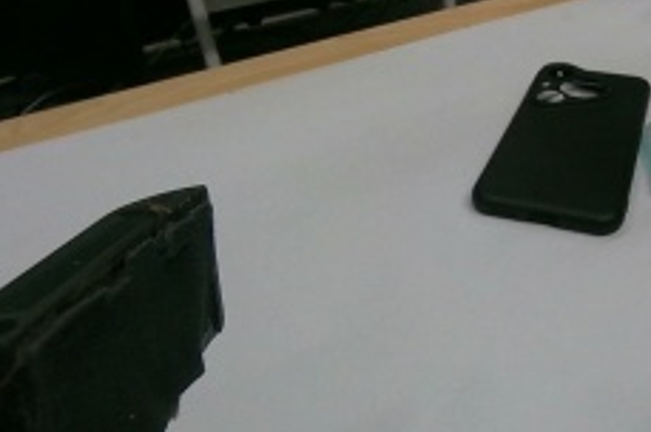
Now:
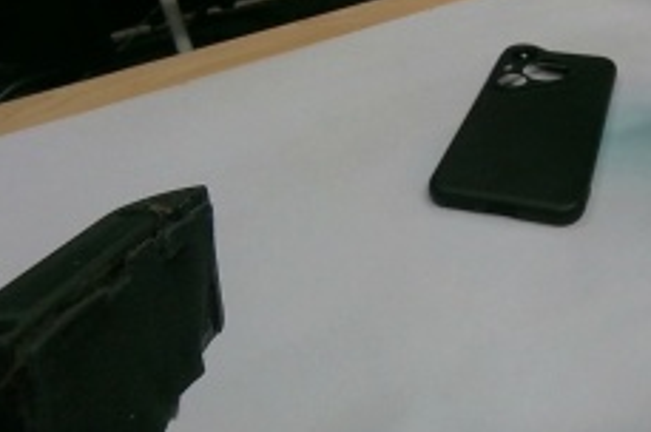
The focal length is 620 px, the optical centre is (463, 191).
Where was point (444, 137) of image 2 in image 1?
[484, 149]
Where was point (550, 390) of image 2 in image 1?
[593, 390]
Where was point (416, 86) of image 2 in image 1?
[455, 101]
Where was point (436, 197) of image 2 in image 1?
[479, 205]
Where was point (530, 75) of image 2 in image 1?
[567, 92]
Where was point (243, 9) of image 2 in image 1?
[269, 27]
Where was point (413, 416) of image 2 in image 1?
[462, 409]
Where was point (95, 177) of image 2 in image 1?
[150, 178]
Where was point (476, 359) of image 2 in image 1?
[521, 358]
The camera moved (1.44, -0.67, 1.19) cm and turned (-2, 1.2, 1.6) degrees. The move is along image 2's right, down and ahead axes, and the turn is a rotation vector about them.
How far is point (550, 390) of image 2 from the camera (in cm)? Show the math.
In image 1: (593, 390)
Lens distortion: small
Without the rotation = (593, 390) rotated by (2, -1.2, -1.6) degrees = (583, 362)
Shift in x = 583 - 550 = 33 px
Pixels from centre = 583 - 463 = 120 px
Depth = (focal length × move right - pixels from centre × move ahead) / shift = (620 × 1.44 - 120 × 1.19) / 33 = (892.8 - 142.8) / 33 = 750 / 33 = 22.7 cm
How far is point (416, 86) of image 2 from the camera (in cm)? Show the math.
In image 1: (455, 101)
Lens distortion: small
Without the rotation = (455, 101) rotated by (2, -1.2, -1.6) degrees = (439, 79)
Shift in x = 439 - 416 = 23 px
Pixels from centre = 439 - 463 = -24 px
Depth = (focal length × move right - pixels from centre × move ahead) / shift = (620 × 1.44 - (-24) × 1.19) / 23 = (892.8 - (-28.56)) / 23 = 921.36 / 23 = 40.1 cm
